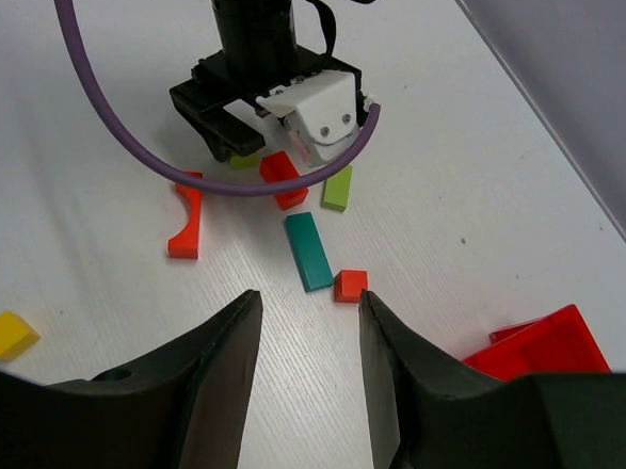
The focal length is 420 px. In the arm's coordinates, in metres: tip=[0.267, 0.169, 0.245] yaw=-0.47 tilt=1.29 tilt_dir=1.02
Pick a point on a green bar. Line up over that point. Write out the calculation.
Green bar: at (335, 192)
Where the gripper would land: (248, 373)
Error right in the picture ~ 0.072 m
Error up in the picture ~ 0.179 m
Picture right, in the arm's axes = (cos(yaw), sin(yaw)) = (cos(-0.47), sin(-0.47)) = (0.892, -0.453)
Picture up, in the arm's axes = (-sin(yaw), cos(yaw)) = (0.453, 0.892)
Move = error right * picture right + error up * picture up = 0.072 * (0.892, -0.453) + 0.179 * (0.453, 0.892) = (0.145, 0.127) m
New position = tip + move = (0.267, 0.169) + (0.145, 0.127) = (0.412, 0.296) m
Length of the move = sqrt(0.145**2 + 0.127**2) = 0.193 m
Already lined up (within 0.02 m)? 0.193 >= 0.02, so no
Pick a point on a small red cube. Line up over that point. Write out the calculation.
Small red cube: at (352, 280)
Where the gripper would land: (248, 373)
Error right in the picture ~ 0.084 m
Error up in the picture ~ 0.082 m
Picture right, in the arm's axes = (cos(yaw), sin(yaw)) = (cos(-0.47), sin(-0.47)) = (0.892, -0.453)
Picture up, in the arm's axes = (-sin(yaw), cos(yaw)) = (0.453, 0.892)
Move = error right * picture right + error up * picture up = 0.084 * (0.892, -0.453) + 0.082 * (0.453, 0.892) = (0.112, 0.035) m
New position = tip + move = (0.267, 0.169) + (0.112, 0.035) = (0.379, 0.204) m
Length of the move = sqrt(0.112**2 + 0.035**2) = 0.117 m
Already lined up (within 0.02 m)? 0.117 >= 0.02, so no
